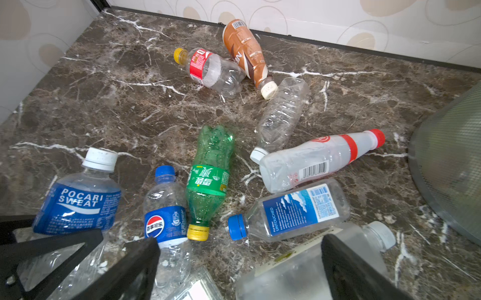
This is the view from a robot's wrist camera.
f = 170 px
If this photo were rotated 90 degrees clockwise, would the frosted bottle @ (301, 164) be below or above the green bottle @ (208, 180)?
(A) below
(B) above
=> (A)
A point further along the ray from the frosted bottle @ (301, 164) past the green bottle @ (208, 180) lies on which side of the green bottle @ (208, 180), right or left?
(A) left
(B) right
=> (A)
